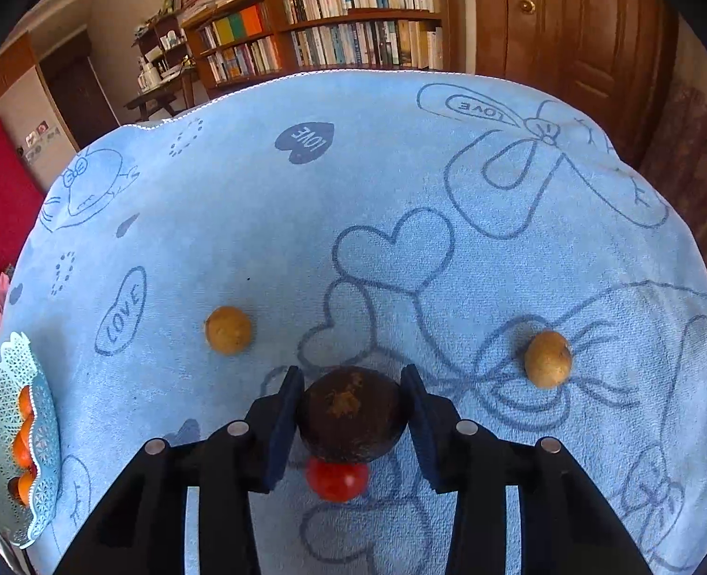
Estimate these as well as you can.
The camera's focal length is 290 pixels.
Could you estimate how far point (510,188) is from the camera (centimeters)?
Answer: That's 18.8 centimeters.
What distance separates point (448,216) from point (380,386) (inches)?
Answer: The distance is about 5.0 inches.
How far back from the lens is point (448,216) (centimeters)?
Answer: Looks like 18.1 centimeters.
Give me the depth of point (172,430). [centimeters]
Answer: Somewhere near 13.1 centimeters.
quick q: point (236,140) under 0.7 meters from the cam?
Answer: Yes.
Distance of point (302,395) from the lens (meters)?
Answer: I'd say 0.106 meters.
